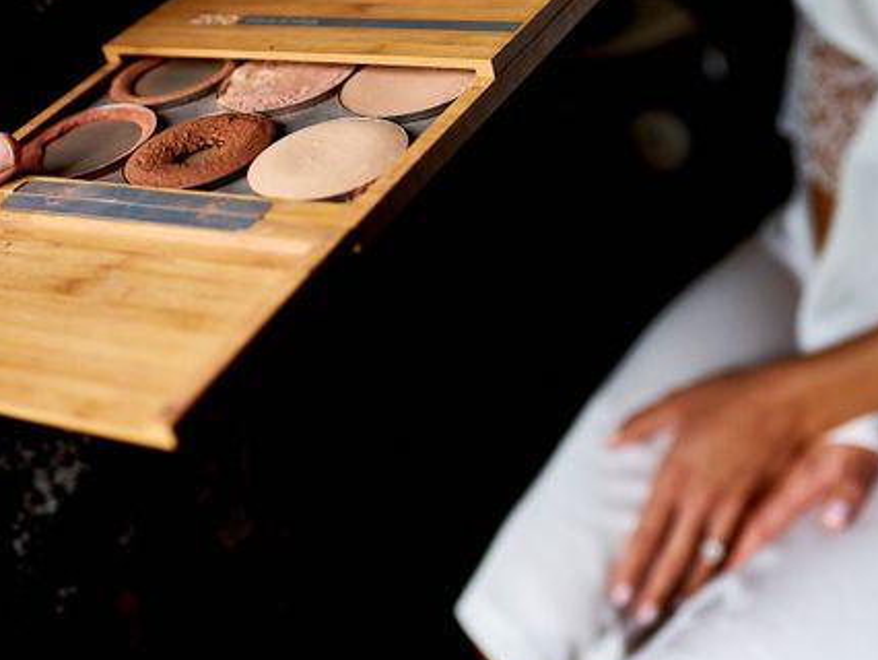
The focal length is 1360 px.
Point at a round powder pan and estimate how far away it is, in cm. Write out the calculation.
Position in the image: (328, 159)
Endpoints: (248, 182), (404, 137)
Size in the image = sqrt((404 - 248)**2 + (182 - 137)**2) = 162 px
Actual size ~ 4.8 cm
Distance from the camera = focal length * actual size / size in the image = 1360 * 4.8 / 162 = 40.3 cm
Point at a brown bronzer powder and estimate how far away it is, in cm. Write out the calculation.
Position in the image: (200, 151)
Endpoints: (124, 174), (273, 128)
Size in the image = sqrt((273 - 124)**2 + (174 - 128)**2) = 156 px
Actual size ~ 4.7 cm
Distance from the camera = focal length * actual size / size in the image = 1360 * 4.7 / 156 = 41.0 cm
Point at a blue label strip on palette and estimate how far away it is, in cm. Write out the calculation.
Position in the image: (380, 23)
Endpoints: (238, 19), (518, 25)
Size in the image = sqrt((518 - 238)**2 + (25 - 19)**2) = 280 px
Actual size ~ 8.8 cm
Distance from the camera = focal length * actual size / size in the image = 1360 * 8.8 / 280 = 42.7 cm
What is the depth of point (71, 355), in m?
0.35
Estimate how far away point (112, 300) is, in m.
0.37
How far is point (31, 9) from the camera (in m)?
0.47
